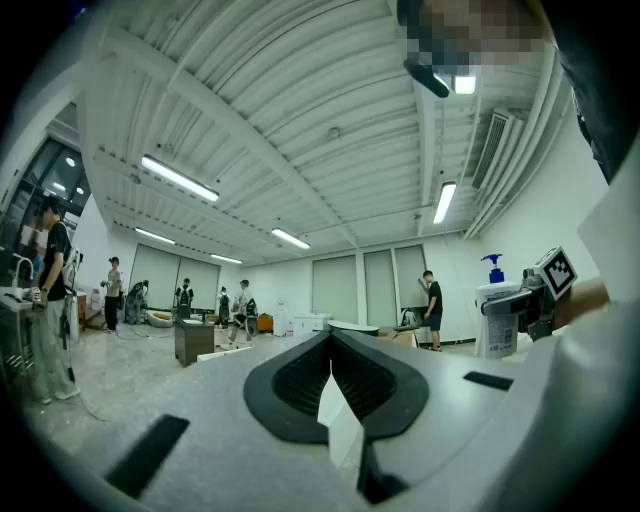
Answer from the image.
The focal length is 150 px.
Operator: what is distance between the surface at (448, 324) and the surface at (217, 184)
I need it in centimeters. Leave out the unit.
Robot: 549.7
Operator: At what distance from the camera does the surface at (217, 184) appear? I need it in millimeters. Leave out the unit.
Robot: 1990
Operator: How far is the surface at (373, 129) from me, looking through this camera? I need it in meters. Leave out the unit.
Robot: 1.316
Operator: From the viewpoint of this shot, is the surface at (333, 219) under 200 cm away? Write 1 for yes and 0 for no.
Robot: 0
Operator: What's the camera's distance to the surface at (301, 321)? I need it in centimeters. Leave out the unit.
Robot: 398.3
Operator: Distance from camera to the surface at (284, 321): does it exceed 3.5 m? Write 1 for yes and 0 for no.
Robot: 1
